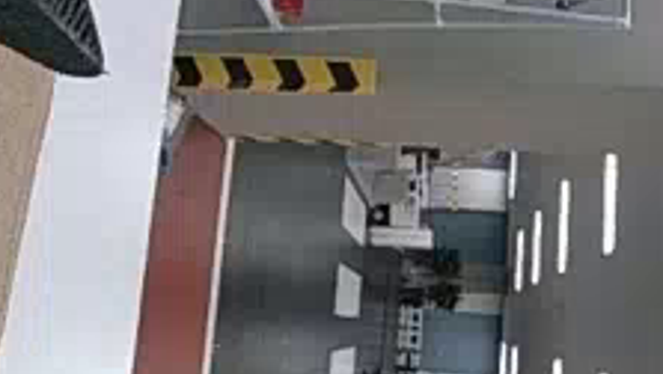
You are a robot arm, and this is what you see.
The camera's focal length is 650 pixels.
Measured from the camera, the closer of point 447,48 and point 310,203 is point 447,48.
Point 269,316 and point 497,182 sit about 10.41 m from each other.
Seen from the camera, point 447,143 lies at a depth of 2.84 m.
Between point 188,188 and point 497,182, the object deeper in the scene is point 497,182.
